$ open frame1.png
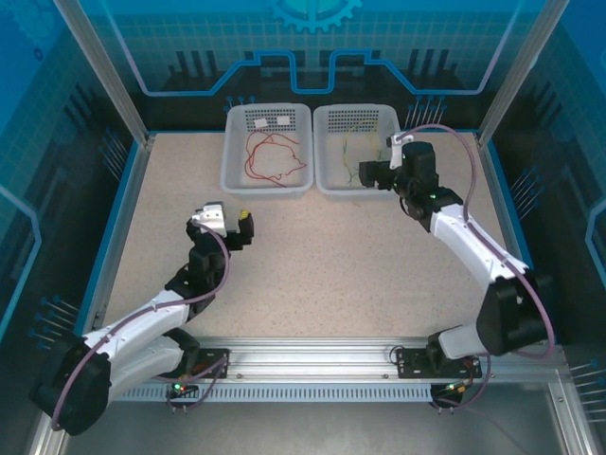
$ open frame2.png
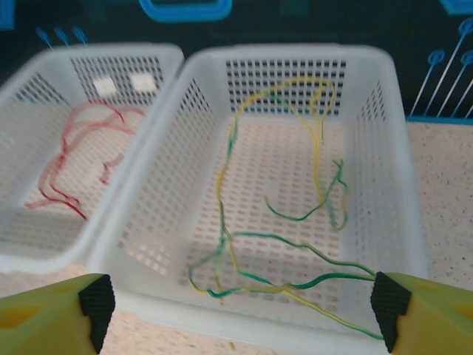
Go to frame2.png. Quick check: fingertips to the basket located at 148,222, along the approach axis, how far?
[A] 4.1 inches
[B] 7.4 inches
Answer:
[B]
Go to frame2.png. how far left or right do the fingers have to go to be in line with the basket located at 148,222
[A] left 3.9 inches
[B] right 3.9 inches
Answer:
[A]
